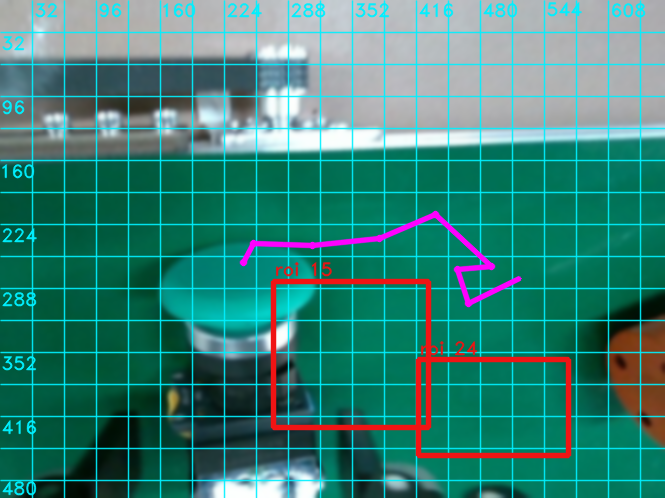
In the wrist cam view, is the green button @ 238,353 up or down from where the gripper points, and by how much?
up: 0.034 m
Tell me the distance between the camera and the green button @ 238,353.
0.138 m
